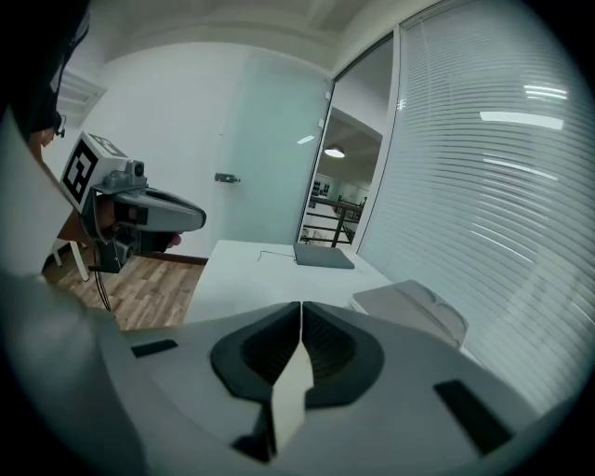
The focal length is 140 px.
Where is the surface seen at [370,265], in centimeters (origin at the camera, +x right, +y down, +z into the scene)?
(30.5, 13.5, 56.7)

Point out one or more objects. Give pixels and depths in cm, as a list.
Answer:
- lid (414, 308): 21.5 cm

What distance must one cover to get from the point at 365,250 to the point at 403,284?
33.7cm

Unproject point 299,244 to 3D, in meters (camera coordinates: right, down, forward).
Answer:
(-0.002, 0.043, 0.575)

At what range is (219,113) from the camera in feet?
2.921

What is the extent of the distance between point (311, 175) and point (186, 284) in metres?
1.632

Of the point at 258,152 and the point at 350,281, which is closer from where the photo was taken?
the point at 350,281

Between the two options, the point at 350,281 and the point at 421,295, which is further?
the point at 350,281

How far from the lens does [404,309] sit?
0.212 metres

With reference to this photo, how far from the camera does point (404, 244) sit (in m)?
0.443

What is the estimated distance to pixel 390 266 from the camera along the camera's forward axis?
0.494m

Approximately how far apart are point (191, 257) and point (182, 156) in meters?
1.020

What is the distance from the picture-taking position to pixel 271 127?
1.069 m

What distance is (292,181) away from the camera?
52.41 inches

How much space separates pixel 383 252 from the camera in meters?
0.532

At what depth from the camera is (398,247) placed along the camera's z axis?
1.534 ft

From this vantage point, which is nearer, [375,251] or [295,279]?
[295,279]

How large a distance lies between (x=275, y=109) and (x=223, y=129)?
49.8 cm
